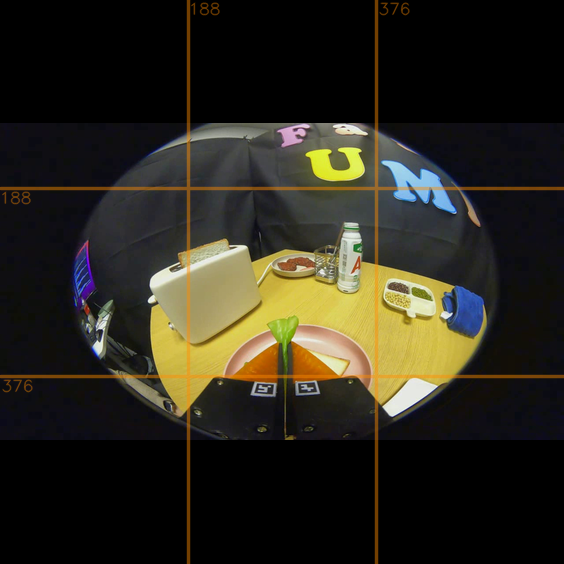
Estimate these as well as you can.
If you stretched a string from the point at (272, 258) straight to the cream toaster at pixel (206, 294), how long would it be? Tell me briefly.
~51.2 cm
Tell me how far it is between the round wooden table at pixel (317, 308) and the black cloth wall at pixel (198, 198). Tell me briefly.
Just about 92.8 cm.
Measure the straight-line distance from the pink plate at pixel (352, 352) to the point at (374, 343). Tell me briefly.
About 6.4 cm.
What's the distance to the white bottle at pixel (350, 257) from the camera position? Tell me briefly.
Maybe 31.7 cm.
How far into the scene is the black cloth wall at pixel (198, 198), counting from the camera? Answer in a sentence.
I'd say 56.9 cm.
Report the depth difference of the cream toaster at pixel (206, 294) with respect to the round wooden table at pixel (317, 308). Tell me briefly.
Around -9.4 cm, I think.
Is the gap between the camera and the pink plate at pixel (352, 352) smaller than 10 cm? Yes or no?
No.
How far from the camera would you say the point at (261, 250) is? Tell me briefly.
Roughly 102.0 cm.
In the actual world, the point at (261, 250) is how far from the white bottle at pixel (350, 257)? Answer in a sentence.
They're about 81.2 cm apart.
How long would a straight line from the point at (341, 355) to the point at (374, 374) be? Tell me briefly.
Approximately 7.3 cm.
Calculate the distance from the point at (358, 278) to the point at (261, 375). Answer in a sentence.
It's about 35.0 cm.
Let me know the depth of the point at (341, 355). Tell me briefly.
19.1 cm from the camera.
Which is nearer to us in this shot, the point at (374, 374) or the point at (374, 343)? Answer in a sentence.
The point at (374, 374) is closer.
